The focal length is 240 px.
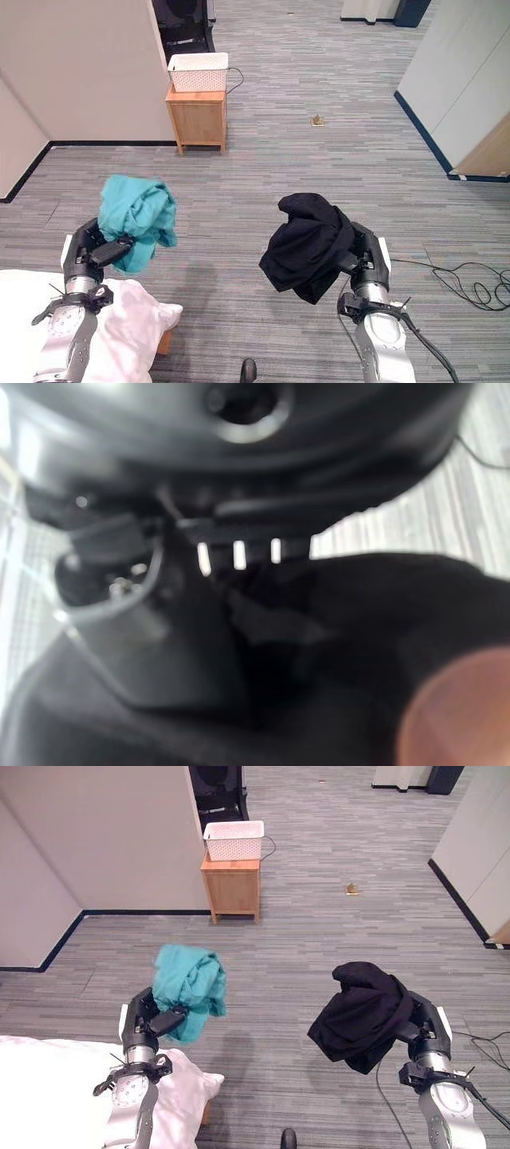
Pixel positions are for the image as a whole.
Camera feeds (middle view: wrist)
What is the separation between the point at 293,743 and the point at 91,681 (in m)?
0.061

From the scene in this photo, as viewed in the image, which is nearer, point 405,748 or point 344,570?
point 405,748

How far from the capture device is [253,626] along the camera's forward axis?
0.257 ft

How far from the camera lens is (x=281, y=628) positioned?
0.257 ft

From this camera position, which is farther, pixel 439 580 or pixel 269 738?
pixel 439 580

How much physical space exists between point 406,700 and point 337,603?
3.4 centimetres

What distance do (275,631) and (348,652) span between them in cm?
2.4

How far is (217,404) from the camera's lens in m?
0.044

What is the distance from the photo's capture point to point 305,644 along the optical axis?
7.8cm

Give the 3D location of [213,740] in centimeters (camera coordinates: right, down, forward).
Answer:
(-1.1, 4.0, 6.2)

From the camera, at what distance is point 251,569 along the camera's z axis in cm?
9.0

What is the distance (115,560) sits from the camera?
0.192 ft

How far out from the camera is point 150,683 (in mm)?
63

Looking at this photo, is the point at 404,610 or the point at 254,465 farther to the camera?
the point at 404,610

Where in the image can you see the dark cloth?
(383,614)

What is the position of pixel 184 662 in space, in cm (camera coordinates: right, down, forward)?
(-1.8, 2.0, 6.1)

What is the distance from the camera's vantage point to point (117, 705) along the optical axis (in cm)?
6.7

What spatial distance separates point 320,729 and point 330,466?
6.7cm
